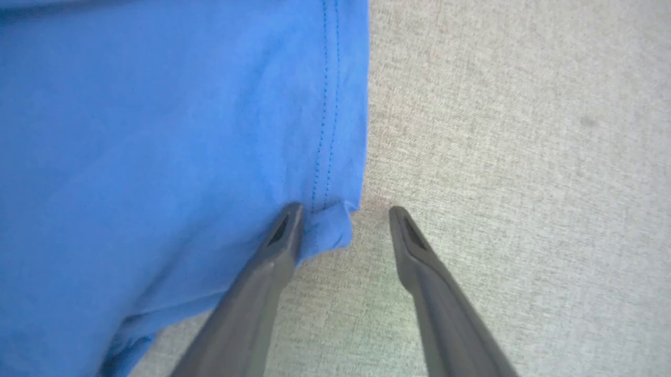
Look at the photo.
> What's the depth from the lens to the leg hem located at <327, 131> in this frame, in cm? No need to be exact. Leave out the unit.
10
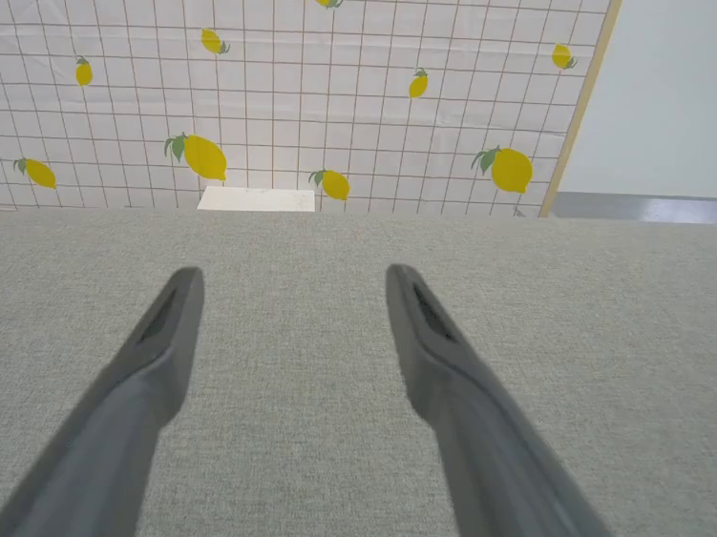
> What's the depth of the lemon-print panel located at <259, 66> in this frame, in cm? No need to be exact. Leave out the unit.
78
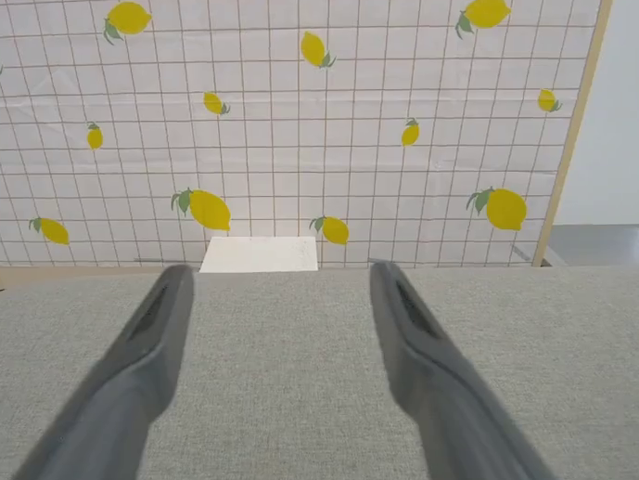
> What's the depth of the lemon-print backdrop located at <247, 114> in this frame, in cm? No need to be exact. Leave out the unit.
82
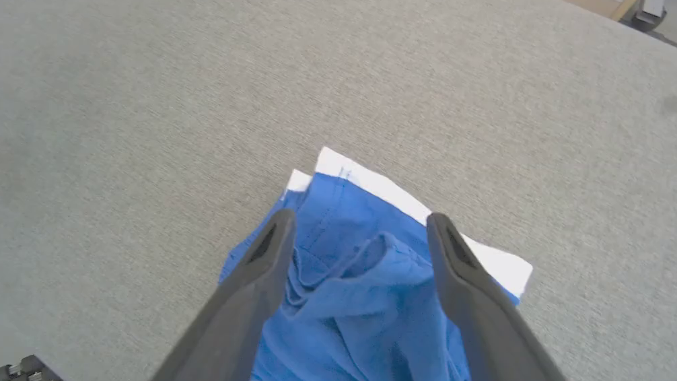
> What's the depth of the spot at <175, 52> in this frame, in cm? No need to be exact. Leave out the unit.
29
